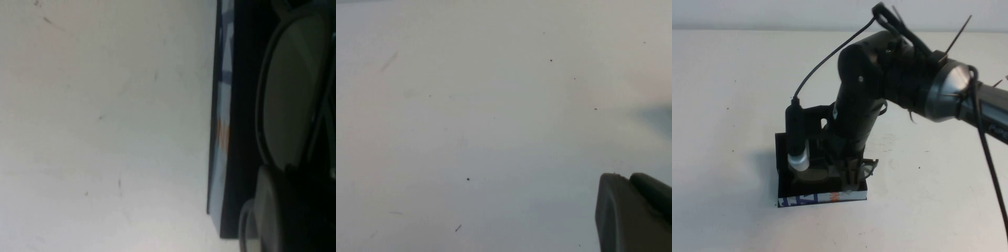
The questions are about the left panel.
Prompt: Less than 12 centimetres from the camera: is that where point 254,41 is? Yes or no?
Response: no

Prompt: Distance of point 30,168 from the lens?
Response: 21.3 centimetres

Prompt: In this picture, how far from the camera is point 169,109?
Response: 21.8 centimetres

